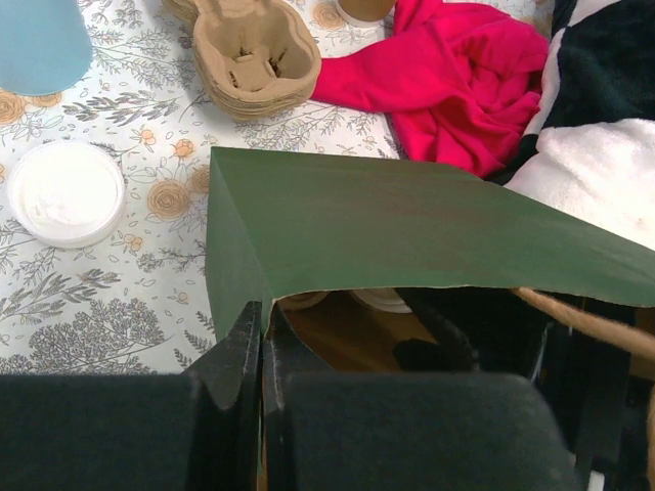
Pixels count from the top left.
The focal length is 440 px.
### depth from camera for the white lid located at <66, 183>
37.5 centimetres

### the white lid located at <66, 183>, width
9.3 centimetres

